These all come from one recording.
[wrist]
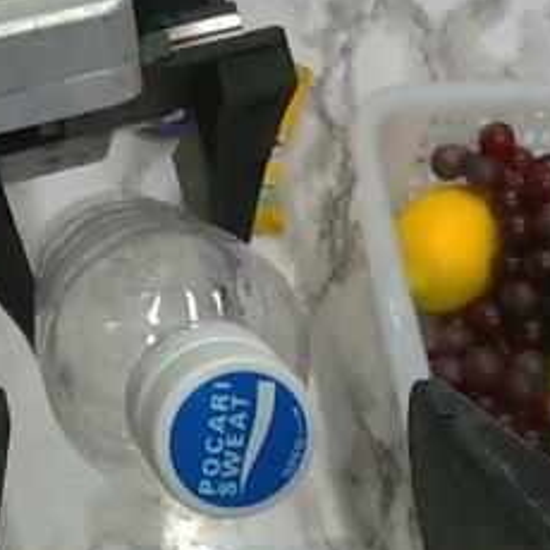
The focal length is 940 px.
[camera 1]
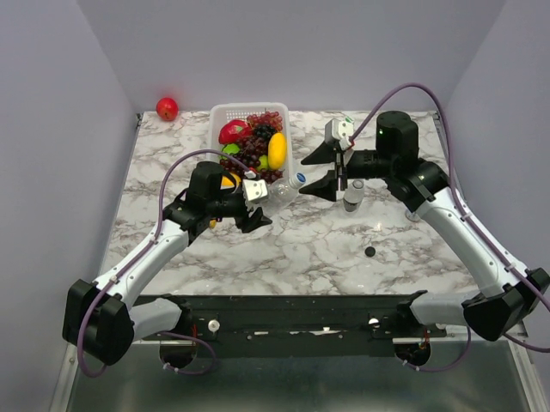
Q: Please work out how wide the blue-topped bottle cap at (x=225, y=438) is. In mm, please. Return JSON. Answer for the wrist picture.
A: {"value_mm": 29}
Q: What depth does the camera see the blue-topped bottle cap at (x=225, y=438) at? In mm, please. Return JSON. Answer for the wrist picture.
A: {"value_mm": 157}
